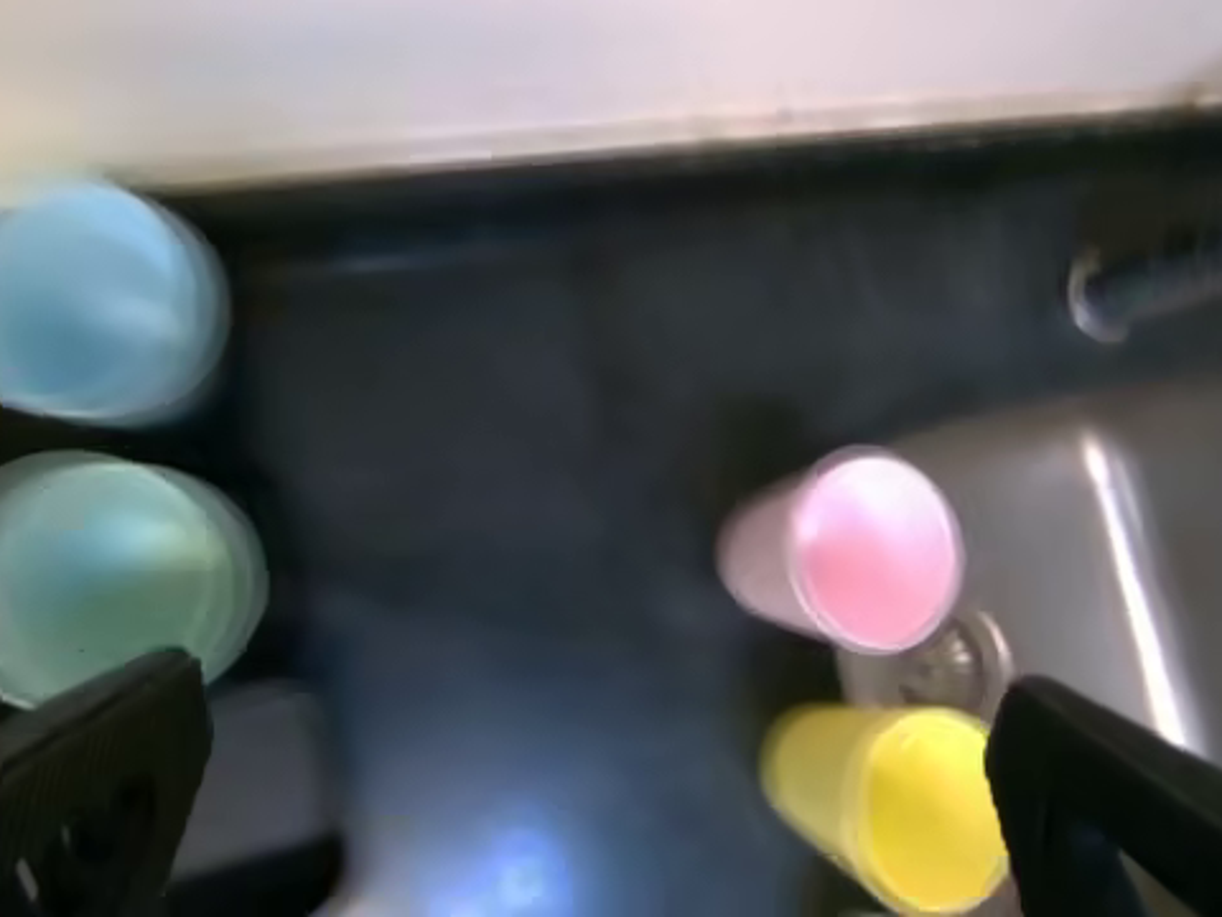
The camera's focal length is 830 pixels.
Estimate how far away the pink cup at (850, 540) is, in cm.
33.3
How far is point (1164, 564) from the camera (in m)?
0.487
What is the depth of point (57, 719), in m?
0.079
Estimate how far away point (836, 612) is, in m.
0.336
